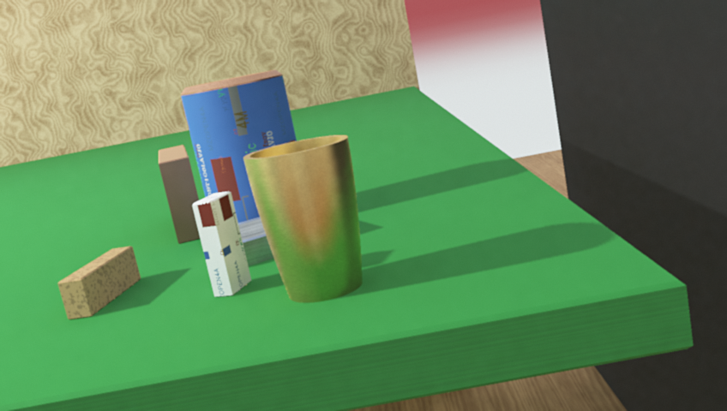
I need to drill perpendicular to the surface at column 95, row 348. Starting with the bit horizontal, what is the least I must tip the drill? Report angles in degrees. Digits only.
90
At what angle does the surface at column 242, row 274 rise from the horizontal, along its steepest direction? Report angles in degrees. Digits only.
90
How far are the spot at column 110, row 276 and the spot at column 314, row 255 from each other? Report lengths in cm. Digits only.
15
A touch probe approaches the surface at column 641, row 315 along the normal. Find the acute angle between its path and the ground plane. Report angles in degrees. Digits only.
0
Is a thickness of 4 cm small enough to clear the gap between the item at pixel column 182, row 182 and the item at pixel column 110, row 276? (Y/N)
Y
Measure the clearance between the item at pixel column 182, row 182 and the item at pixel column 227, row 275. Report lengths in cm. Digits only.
15
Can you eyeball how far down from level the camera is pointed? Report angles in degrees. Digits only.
11
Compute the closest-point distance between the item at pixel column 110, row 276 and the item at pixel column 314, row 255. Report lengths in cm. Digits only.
11
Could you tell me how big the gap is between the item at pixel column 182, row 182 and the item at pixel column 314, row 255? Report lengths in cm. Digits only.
18
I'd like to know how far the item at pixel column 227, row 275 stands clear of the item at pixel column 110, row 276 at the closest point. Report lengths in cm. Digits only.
7
